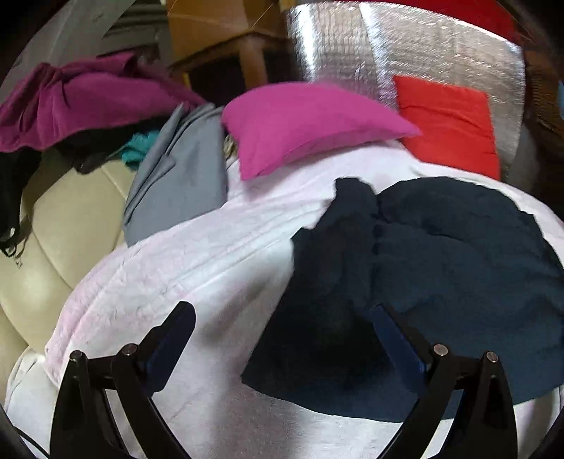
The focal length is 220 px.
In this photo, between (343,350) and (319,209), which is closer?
(343,350)

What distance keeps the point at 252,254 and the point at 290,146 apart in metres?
0.196

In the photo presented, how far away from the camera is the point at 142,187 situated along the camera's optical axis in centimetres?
43.1

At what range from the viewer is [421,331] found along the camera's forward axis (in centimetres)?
12.9

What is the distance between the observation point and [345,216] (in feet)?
0.795

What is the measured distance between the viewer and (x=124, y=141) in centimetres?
40.3

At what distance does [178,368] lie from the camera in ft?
0.627

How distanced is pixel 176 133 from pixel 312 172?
1.247ft

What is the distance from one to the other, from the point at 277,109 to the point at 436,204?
0.321 meters

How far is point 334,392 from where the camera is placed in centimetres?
12.6

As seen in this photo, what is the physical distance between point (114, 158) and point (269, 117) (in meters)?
0.417

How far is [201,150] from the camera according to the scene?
471mm

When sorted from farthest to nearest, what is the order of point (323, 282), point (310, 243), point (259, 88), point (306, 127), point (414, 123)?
point (414, 123)
point (259, 88)
point (306, 127)
point (310, 243)
point (323, 282)

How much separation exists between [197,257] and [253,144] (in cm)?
21.6

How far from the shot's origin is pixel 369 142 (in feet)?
1.415

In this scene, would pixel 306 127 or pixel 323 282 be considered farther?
pixel 306 127

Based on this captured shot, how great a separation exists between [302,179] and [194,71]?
2.347 feet

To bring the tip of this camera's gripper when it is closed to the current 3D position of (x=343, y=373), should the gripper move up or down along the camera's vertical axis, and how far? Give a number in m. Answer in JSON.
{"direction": "down", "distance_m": 0.060}

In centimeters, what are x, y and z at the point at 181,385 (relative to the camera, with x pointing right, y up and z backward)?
(-10.8, -15.4, -17.5)

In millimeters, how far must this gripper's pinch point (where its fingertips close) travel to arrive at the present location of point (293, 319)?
46

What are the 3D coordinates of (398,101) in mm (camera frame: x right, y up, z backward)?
(418, 502, -570)

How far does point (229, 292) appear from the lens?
0.864ft

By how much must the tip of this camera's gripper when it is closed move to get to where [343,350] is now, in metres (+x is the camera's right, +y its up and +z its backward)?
(0.046, -0.045, -0.010)

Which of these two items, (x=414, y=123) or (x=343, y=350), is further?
(x=414, y=123)

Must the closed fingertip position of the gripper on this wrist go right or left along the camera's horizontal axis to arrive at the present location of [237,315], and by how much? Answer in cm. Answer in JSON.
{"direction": "left", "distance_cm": 5.1}

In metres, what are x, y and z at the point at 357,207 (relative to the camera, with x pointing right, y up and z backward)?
(0.094, 0.042, -0.254)

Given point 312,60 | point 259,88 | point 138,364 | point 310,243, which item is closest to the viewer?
point 138,364
